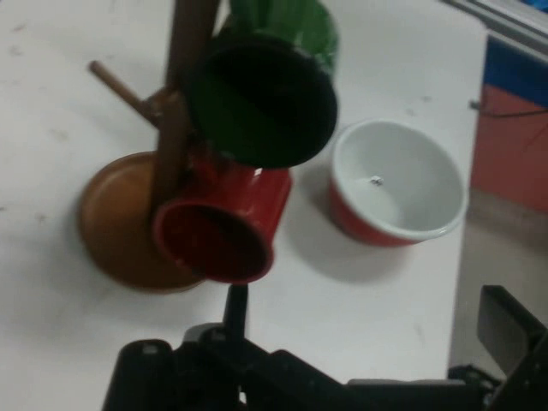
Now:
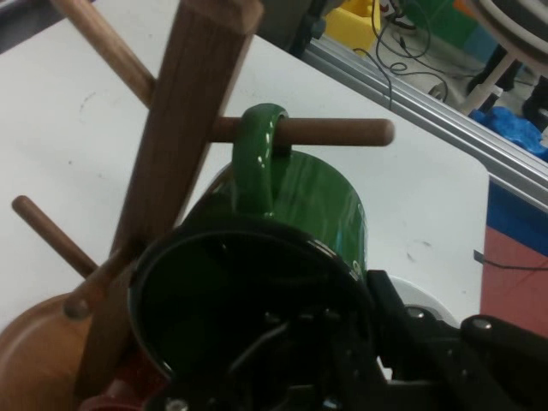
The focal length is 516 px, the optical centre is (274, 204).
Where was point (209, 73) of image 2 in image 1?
out of view
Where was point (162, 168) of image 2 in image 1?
[188, 13]
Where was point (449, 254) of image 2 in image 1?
[445, 105]
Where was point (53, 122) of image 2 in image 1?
[86, 24]
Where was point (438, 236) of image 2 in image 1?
[436, 90]
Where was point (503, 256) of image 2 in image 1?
[513, 116]
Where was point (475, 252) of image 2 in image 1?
[470, 101]
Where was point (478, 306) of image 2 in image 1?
[471, 145]
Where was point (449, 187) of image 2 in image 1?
[447, 46]
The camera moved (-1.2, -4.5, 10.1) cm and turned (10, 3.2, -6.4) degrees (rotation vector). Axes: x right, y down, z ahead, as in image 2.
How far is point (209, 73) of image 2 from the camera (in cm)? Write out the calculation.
Same point in image 1: out of view, so can't triangulate
Depth ~ 16.0 cm
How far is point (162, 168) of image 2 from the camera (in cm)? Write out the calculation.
Same point in image 1: (188, 13)
Lens distortion: small
With the camera's turn undone = (188, 13) rotated by (-10, -3.2, 6.4) degrees = (179, 99)
Shift in y = 99 - 168 = -69 px
Pixels from centre = 99 - 204 = -105 px
Depth = (focal length * move down - pixels from centre * move ahead) / shift = (516 * (-4.5) - (-105) * 10.1) / (-69) = (-2322 - (-1060.5)) / (-69) = -1261.5 / (-69) = 18.3 cm
